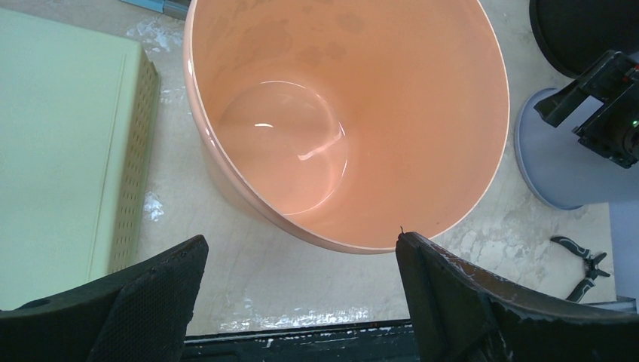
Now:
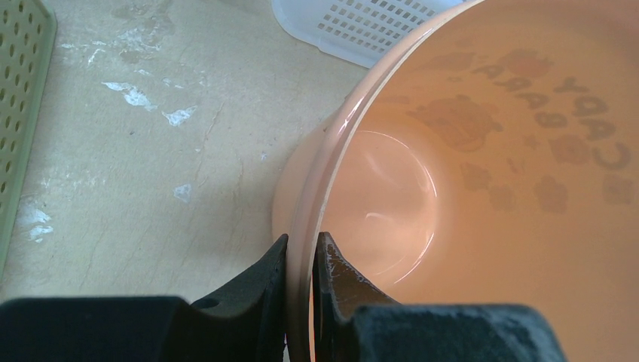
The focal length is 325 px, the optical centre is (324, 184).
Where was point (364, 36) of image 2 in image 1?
hidden
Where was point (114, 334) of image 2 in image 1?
on the gripper
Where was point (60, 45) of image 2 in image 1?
[163, 91]
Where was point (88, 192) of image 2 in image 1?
[183, 187]
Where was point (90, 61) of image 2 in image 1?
[180, 99]
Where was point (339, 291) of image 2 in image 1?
on the gripper
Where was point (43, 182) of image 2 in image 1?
[156, 181]
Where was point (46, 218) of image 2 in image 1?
[159, 205]
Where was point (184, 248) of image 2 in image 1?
[247, 225]
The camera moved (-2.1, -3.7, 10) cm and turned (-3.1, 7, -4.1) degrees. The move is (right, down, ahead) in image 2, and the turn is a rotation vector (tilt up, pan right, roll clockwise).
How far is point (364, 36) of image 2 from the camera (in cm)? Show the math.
In image 1: hidden, so can't triangulate
Estimated depth: about 36.3 cm
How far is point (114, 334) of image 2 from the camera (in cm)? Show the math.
In image 1: it moves with the camera, so can't triangulate
Estimated depth: about 3.1 cm
